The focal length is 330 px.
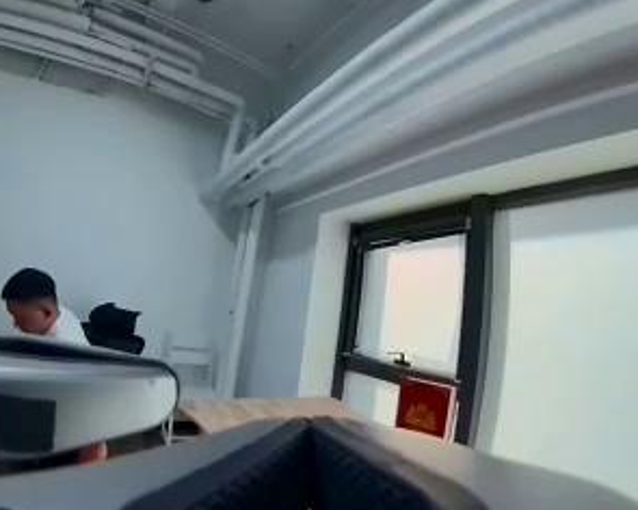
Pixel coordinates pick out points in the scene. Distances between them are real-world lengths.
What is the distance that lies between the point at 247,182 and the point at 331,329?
1.19 metres

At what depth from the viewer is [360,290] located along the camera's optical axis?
2.09 meters

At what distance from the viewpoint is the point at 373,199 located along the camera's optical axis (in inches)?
66.94

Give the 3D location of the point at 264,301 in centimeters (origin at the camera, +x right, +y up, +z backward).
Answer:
(-42.0, -36.3, -250.1)

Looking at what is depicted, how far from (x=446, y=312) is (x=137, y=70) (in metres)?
2.73

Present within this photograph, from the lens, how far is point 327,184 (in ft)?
6.83

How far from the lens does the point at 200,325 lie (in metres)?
2.64

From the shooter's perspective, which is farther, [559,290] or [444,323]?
[444,323]

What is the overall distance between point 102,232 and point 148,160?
2.334ft

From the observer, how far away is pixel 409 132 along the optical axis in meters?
1.45

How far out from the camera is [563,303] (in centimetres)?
111.2

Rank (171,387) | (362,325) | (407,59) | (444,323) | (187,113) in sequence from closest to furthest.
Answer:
(171,387) → (407,59) → (444,323) → (362,325) → (187,113)

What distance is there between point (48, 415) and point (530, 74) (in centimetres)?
135.6

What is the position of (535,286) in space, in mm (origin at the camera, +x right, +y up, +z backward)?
(898, -130, -1222)

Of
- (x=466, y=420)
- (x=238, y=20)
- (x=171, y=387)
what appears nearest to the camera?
(x=171, y=387)

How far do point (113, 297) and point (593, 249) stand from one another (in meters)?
2.95

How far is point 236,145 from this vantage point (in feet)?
8.46

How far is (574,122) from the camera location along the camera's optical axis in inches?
34.89

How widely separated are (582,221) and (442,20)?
92.6 cm

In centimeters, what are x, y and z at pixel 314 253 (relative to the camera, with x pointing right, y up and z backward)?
(-2.6, 0.7, -203.2)

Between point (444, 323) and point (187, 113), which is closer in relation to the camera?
point (444, 323)

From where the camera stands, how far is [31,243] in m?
1.96

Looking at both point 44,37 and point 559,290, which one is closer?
point 559,290
